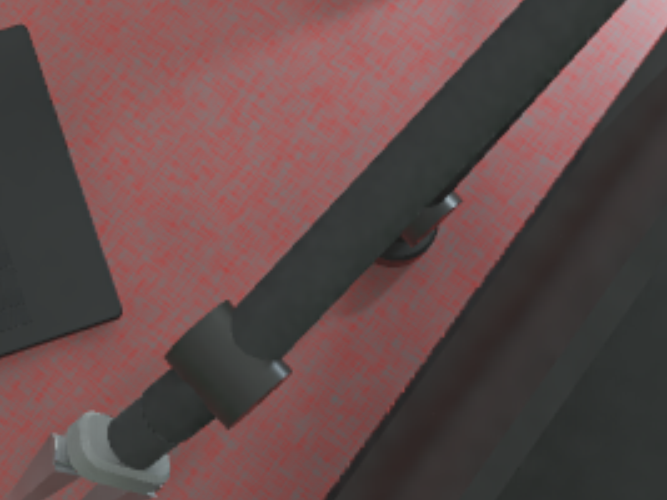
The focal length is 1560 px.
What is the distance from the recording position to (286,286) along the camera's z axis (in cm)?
105.2

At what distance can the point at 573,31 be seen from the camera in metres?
1.014

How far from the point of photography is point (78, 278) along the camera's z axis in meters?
1.438

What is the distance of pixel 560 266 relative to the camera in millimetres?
1546

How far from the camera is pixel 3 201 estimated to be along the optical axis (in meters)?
1.446

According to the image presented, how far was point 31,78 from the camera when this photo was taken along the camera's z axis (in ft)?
4.842

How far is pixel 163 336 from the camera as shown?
144.8 cm

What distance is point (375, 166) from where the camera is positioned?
41.13 inches
